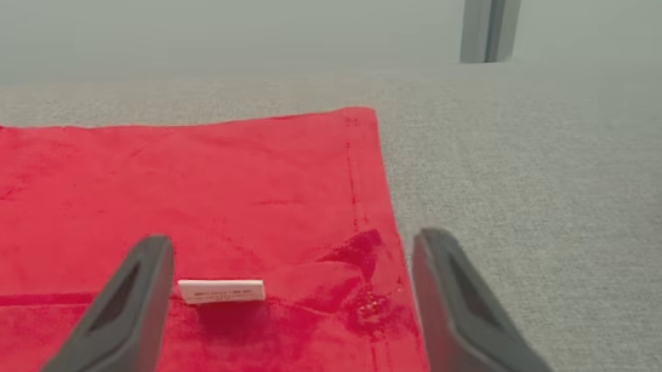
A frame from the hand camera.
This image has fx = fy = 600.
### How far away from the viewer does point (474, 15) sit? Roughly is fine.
73 cm

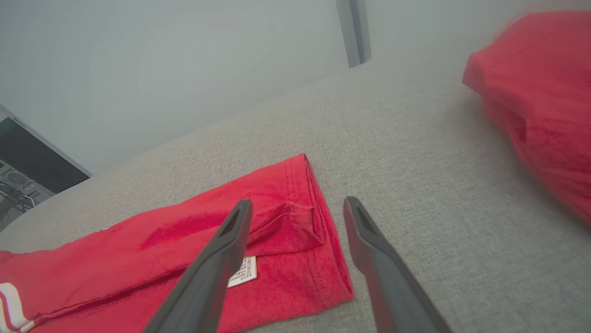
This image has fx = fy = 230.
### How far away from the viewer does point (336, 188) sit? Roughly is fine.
20 cm

